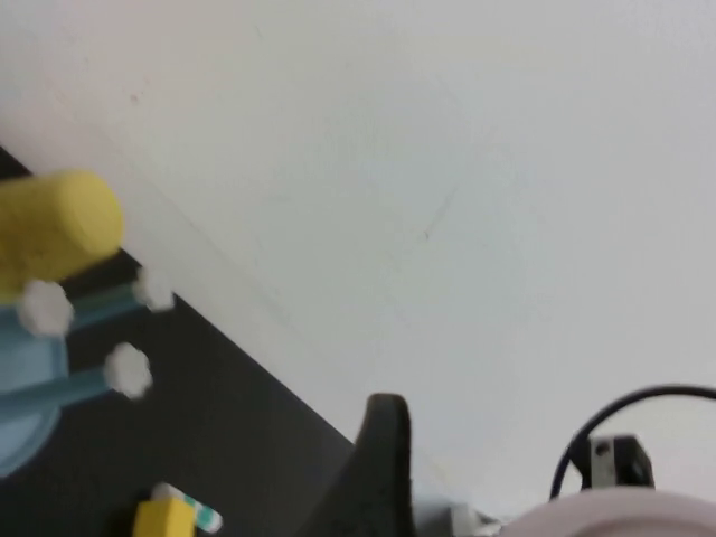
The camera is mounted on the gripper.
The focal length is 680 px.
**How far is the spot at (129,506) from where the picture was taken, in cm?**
It's roughly 58 cm from the lens.

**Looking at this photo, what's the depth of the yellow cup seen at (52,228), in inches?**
I'd say 16 in.

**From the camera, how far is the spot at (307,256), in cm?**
Approximately 66 cm.

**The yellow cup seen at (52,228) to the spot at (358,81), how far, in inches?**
Around 9 in, point to point.

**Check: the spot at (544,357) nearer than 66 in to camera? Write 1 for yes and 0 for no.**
1

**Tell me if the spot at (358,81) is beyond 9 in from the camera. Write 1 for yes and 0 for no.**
1

